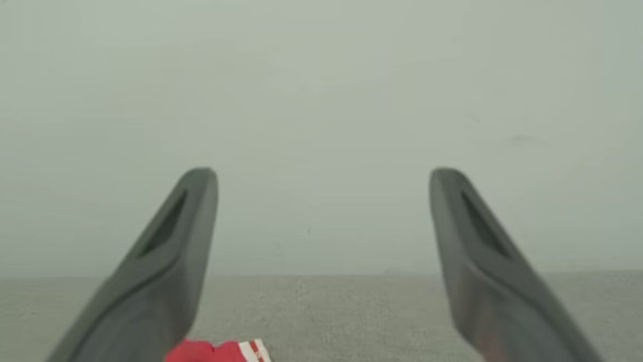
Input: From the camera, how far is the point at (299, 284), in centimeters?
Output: 46.4cm
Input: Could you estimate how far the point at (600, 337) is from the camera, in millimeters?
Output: 365mm
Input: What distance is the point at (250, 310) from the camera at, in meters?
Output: 0.420m
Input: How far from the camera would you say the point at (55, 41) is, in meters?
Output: 0.577m
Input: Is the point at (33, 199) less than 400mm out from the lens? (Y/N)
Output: N
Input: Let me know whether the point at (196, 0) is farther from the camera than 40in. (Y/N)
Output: N
